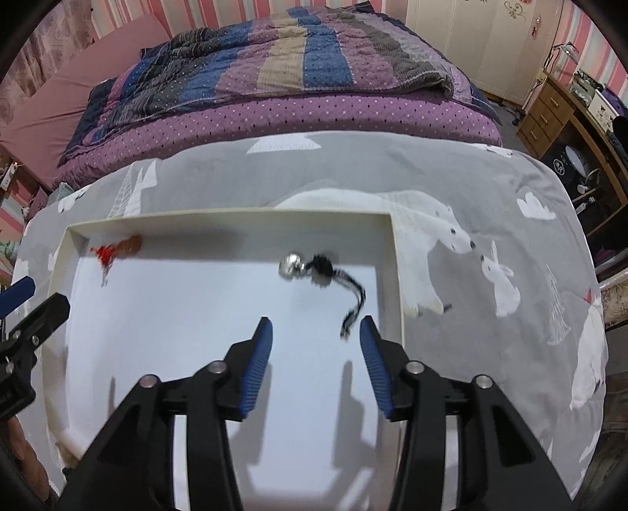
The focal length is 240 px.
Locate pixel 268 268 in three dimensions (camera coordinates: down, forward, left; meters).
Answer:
(0.007, 0.171, 0.033)

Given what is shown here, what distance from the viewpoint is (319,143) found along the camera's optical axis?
0.22 metres

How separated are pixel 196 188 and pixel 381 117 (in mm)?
670

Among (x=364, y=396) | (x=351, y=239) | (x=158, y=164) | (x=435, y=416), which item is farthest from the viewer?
(x=158, y=164)

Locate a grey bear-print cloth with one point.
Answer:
(491, 220)

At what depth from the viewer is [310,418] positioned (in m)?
0.13

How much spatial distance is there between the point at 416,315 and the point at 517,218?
16.0cm

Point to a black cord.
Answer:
(315, 265)

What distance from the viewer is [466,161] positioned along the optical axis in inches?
8.18

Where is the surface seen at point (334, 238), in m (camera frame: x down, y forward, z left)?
(-0.014, 0.168, -0.014)

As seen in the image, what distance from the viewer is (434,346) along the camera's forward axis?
14.7 centimetres

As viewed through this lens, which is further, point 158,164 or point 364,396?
point 158,164

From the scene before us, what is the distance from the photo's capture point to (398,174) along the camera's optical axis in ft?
0.66

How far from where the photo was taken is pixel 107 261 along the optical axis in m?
0.17

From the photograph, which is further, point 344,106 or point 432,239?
point 344,106

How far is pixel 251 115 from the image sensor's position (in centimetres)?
66.6

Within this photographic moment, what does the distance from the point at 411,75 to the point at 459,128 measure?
0.817 feet

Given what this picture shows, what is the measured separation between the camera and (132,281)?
0.557 ft

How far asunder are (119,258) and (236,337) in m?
0.15
